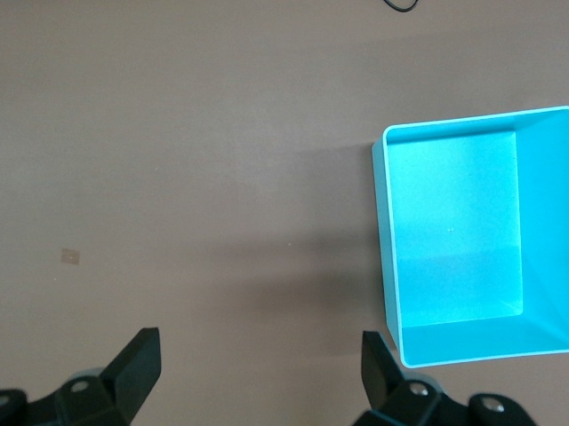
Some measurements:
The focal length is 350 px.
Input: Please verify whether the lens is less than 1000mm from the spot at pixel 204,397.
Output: Yes
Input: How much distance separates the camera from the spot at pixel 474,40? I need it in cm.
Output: Approximately 51.0cm
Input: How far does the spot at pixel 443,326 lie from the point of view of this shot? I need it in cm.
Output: Approximately 54.3cm
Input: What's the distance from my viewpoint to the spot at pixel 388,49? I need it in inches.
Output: Approximately 20.2in
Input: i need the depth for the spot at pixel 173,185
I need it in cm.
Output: Approximately 53.6cm
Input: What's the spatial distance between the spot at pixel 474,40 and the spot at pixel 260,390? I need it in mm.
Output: Approximately 642mm
